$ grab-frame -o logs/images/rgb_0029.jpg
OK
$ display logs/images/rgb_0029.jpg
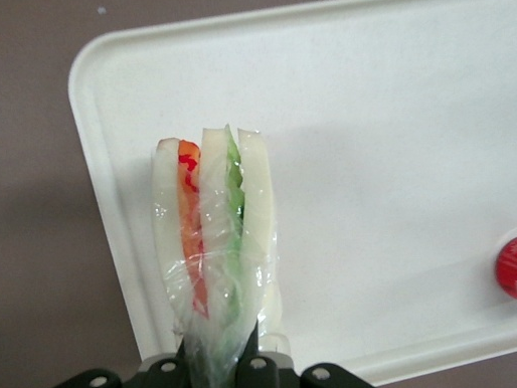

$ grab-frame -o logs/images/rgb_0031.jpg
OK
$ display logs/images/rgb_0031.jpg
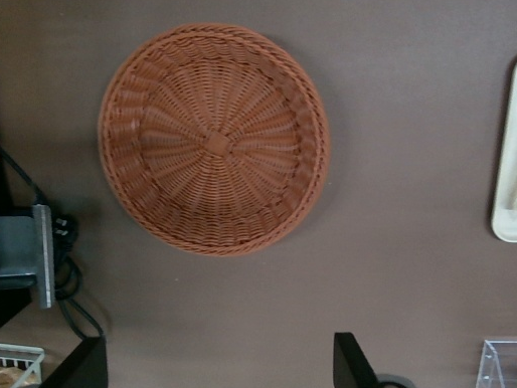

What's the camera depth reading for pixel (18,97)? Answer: 557 millimeters.
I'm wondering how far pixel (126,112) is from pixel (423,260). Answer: 469 millimeters.
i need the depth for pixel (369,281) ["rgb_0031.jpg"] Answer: 589 millimeters.
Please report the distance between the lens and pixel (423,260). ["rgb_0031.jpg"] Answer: 571 millimeters.
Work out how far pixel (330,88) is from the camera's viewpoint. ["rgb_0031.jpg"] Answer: 514 millimeters.
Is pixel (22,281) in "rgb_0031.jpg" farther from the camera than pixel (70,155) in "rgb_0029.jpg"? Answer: Yes.
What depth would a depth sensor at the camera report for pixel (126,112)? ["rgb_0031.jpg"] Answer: 515 millimeters.
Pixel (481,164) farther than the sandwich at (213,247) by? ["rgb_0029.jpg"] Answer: 146 millimeters.
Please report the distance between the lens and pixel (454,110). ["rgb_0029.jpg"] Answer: 267 millimeters.
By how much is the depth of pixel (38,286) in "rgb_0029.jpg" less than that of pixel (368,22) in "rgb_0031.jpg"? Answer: 222 millimeters.
